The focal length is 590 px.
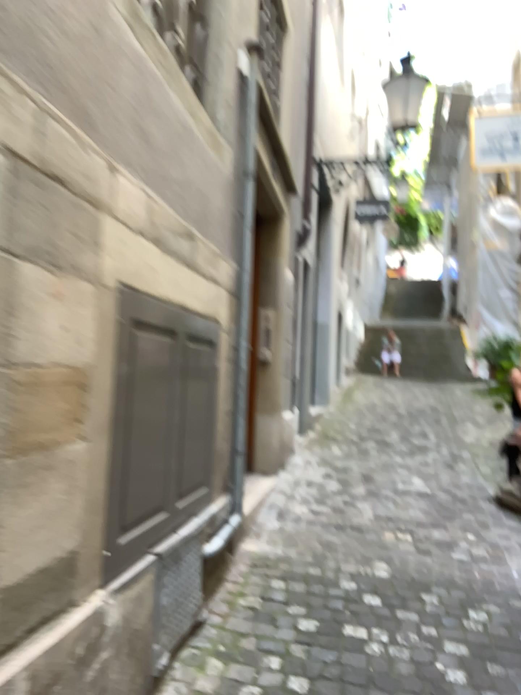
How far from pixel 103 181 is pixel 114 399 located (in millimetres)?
611

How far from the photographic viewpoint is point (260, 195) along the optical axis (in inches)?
180

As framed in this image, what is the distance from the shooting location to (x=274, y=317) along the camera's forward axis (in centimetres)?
489

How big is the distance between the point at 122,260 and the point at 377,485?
328 cm

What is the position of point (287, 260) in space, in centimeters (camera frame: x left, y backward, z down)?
(-22, -497, -72)

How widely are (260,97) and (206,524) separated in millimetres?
2572

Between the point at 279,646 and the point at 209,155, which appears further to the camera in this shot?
the point at 209,155

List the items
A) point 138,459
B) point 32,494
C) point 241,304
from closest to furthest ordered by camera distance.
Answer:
point 32,494
point 138,459
point 241,304

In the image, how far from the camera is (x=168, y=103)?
213 centimetres

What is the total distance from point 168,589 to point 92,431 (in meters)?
0.85

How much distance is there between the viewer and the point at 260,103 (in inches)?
145

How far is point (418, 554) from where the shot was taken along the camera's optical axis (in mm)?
3264

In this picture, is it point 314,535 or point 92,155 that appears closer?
point 92,155

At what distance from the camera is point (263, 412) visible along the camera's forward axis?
475 centimetres

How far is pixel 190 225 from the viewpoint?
2410 millimetres

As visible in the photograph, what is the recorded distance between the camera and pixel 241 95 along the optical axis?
3254mm

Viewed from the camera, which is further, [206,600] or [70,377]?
[206,600]

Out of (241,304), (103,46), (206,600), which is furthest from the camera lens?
(241,304)

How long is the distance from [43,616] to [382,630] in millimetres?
1597

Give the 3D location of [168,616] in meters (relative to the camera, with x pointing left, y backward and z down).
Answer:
(0.34, -2.14, 0.99)

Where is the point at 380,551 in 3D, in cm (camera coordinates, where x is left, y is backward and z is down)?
(-66, -327, 115)

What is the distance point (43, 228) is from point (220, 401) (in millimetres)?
1696

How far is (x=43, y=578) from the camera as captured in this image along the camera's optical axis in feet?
4.46
